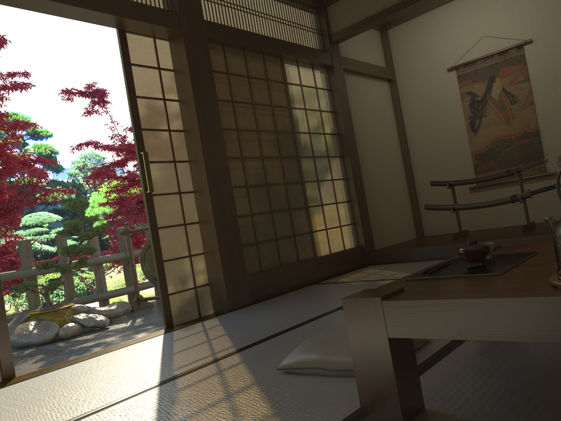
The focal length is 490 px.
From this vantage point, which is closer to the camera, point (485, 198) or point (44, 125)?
point (485, 198)

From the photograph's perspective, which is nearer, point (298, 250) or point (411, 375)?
point (411, 375)

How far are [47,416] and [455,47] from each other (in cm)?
569

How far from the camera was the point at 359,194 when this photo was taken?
5.33 meters

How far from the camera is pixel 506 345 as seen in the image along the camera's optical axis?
5.97 feet

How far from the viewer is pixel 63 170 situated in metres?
9.31

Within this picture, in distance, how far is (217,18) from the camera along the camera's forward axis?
425 cm

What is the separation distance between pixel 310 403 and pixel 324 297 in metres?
2.06

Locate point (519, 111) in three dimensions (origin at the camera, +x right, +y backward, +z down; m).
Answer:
(2.67, -5.43, -1.11)

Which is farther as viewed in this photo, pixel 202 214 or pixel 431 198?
pixel 431 198

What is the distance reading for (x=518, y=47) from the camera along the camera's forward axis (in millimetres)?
5382

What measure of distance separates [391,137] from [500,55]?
153 cm

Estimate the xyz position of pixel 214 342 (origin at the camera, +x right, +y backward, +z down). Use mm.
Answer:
(-372, -2736, 742)

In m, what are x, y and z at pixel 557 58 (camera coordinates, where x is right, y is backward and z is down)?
(2.95, -5.16, -1.61)

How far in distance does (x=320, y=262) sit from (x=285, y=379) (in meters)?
2.89

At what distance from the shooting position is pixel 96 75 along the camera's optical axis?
9872 mm

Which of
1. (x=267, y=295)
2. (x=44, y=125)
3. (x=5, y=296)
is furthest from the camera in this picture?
(x=44, y=125)

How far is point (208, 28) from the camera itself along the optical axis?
4.03 metres

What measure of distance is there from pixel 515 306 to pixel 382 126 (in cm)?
524

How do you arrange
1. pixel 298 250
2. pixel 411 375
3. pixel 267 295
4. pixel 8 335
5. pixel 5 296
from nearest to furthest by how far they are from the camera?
pixel 411 375 → pixel 8 335 → pixel 267 295 → pixel 298 250 → pixel 5 296

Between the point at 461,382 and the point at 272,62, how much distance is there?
3.80 meters

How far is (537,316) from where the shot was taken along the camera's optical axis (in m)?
1.05

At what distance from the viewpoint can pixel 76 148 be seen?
24.5 ft
